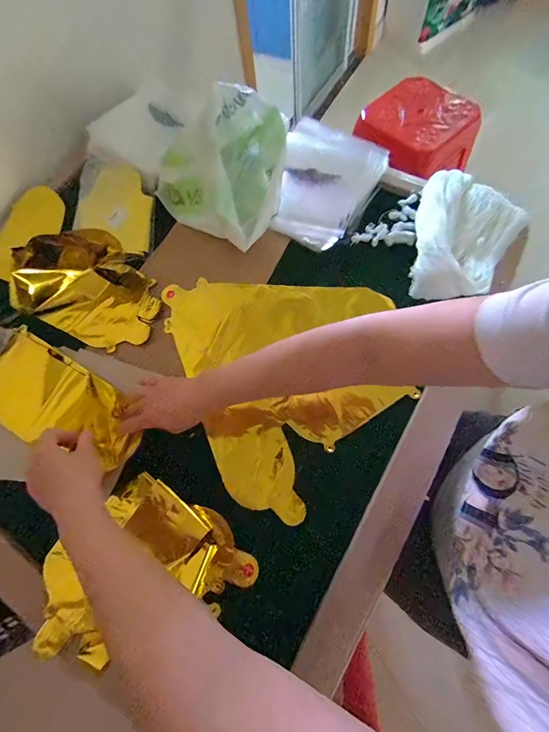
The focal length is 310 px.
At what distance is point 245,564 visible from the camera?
422mm

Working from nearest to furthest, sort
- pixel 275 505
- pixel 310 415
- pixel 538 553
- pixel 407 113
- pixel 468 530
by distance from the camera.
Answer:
pixel 538 553 < pixel 468 530 < pixel 275 505 < pixel 310 415 < pixel 407 113

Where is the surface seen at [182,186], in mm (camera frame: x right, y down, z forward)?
(-179, -349, 611)

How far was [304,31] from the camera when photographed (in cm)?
177.6

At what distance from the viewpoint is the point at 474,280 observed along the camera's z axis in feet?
1.64

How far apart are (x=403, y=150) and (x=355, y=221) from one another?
0.62 meters

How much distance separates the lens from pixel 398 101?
1004 mm

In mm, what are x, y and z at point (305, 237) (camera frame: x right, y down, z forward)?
(58, -239, 587)

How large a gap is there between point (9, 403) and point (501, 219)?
0.89 meters

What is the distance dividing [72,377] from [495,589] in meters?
0.58

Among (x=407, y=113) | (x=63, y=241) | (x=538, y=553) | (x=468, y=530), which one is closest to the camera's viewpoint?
(x=538, y=553)

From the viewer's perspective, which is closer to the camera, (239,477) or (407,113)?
(239,477)

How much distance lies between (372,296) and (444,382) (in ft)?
0.93

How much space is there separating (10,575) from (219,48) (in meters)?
1.77

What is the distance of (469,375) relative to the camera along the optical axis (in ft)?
0.91

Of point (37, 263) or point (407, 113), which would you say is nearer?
point (37, 263)

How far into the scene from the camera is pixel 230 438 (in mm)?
470

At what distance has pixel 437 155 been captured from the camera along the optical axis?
0.99m

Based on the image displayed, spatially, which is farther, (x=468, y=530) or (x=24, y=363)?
(x=24, y=363)

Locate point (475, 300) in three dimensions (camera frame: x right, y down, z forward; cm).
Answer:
(16.9, -5.5, 26.5)

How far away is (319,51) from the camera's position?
197.8 cm

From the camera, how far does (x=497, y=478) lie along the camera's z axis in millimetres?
295

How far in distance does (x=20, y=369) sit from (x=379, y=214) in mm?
707
